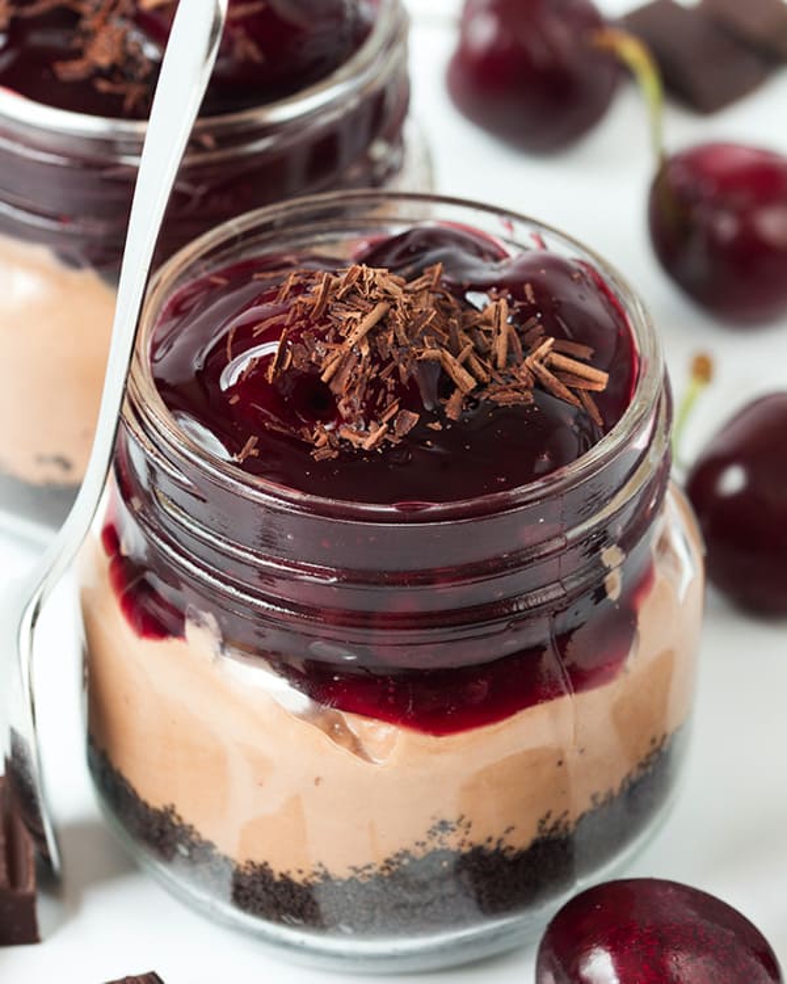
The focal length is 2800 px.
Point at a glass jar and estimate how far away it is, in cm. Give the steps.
Pixel: (396, 634)
Edges: (370, 193), (396, 964)
Size in pixels = √((396 − 370)² + (964 − 193)²) = 771 px
Actual size ≈ 8.6 cm
Depth = focal length × actual size ÷ size in pixels = 2800 × 8.6 ÷ 771 = 31.2 cm
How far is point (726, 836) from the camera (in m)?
0.350
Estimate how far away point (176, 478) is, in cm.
30.4
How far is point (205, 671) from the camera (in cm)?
31.0
